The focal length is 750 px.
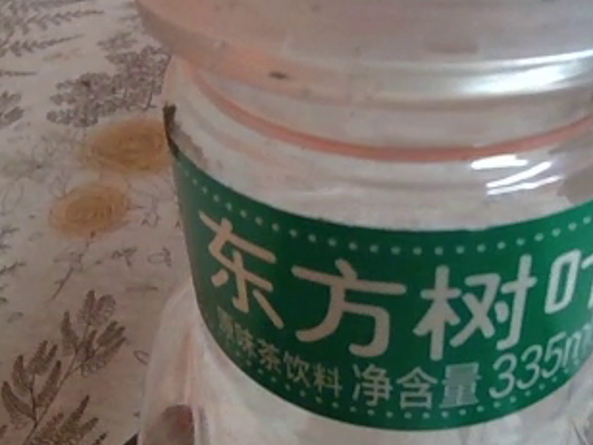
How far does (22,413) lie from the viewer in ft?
0.67

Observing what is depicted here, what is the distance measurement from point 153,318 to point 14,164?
105 mm

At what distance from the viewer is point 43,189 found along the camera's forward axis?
281 millimetres

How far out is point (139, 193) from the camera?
0.28 m

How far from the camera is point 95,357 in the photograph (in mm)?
218

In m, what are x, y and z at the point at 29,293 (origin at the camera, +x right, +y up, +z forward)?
(-0.080, -0.021, 0.238)

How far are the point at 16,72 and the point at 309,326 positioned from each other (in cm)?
33.1

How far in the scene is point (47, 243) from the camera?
10.12 inches

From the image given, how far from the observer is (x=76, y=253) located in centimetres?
25.3

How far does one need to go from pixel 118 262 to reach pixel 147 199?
3.4cm

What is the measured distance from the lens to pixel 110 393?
20.7cm

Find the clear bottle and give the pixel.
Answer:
(411,303)

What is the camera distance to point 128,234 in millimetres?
260

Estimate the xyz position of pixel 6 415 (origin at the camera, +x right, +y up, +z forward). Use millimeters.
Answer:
(-73, -49, 203)
